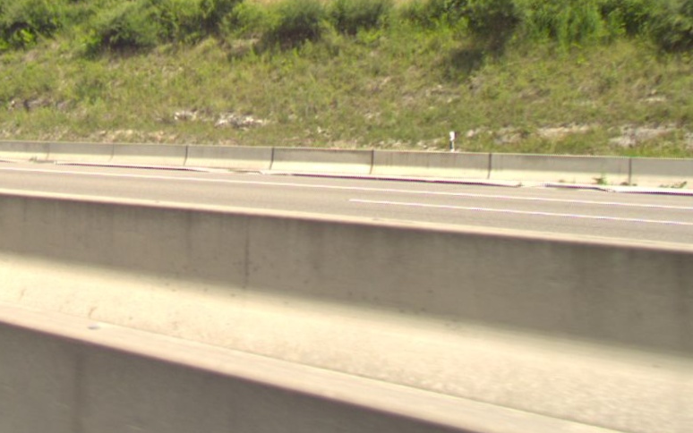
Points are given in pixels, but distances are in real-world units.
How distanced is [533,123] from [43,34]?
31.7 m

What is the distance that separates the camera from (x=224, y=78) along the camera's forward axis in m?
39.6

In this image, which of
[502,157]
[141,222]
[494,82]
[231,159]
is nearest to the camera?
[141,222]

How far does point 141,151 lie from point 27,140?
1099 cm

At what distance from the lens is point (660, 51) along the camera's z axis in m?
32.1

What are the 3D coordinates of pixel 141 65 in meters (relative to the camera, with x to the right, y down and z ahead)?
(-10.16, -7.26, 43.73)

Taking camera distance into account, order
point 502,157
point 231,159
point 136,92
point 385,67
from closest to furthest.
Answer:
point 502,157 < point 231,159 < point 385,67 < point 136,92

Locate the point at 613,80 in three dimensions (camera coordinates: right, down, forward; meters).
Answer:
(8.40, -4.37, 31.58)

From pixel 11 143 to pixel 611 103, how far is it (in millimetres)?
25810

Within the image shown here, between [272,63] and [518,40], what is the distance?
1024 centimetres

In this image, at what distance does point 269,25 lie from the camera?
133 feet

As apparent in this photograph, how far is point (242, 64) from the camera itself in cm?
4025

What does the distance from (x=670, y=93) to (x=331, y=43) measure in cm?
1350

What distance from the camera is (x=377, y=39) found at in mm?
37732

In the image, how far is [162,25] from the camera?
45002 mm

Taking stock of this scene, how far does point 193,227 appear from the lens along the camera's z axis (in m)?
12.3

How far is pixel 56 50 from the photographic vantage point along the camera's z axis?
49.0 m

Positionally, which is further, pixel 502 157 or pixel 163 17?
pixel 163 17

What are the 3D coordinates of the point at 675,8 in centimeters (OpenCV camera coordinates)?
(1042, -670, 3193)

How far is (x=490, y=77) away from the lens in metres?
33.8

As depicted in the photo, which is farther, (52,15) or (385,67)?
(52,15)

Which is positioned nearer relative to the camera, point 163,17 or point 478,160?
point 478,160

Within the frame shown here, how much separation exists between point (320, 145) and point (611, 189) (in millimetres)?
11329
